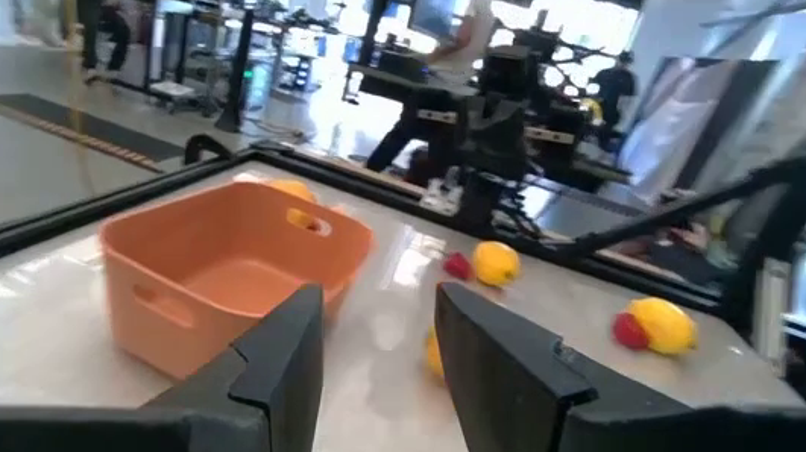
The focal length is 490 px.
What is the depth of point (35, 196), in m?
2.33
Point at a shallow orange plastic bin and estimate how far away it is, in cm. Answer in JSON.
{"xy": [211, 258], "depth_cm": 45.1}
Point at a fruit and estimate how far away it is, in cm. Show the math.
Location: (494, 255)
Edge pixels: (472, 263), (519, 263)
Apparent size = 519 - 472 = 47 px
Real size: about 5.3 cm
Distance from the camera = focal length * real size / apparent size = 490 * 5.3 / 47 = 55.3 cm
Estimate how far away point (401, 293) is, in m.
0.51
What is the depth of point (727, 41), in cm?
373.8
